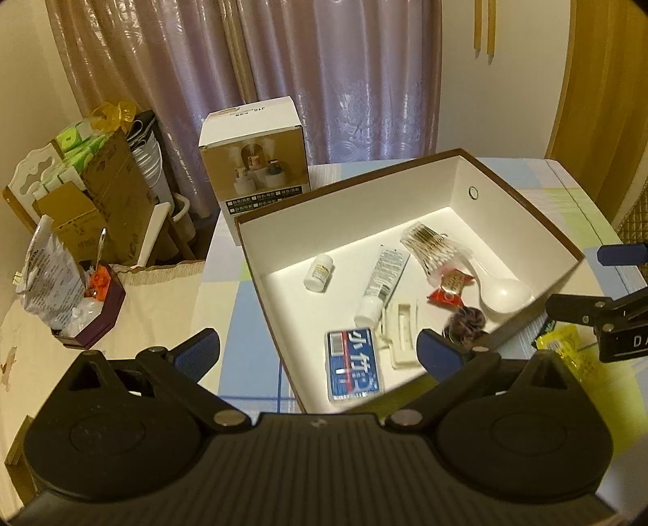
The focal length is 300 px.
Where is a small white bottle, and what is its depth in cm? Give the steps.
Pixel: (320, 272)
Opposite edges: (311, 291), (328, 255)
Apparent span = √((328 − 311)² + (291 − 255)²) = 40 px
Real span ≈ 5.3 cm
Depth = focal length × real span / apparent span = 300 × 5.3 / 40 = 39.8 cm
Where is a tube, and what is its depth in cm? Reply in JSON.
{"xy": [381, 285], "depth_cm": 36.8}
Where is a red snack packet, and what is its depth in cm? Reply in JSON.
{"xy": [450, 289], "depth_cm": 34.9}
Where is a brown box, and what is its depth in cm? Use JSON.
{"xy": [508, 218], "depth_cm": 35.6}
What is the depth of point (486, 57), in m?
0.707
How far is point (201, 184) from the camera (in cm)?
156.0
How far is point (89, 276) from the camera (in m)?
0.778
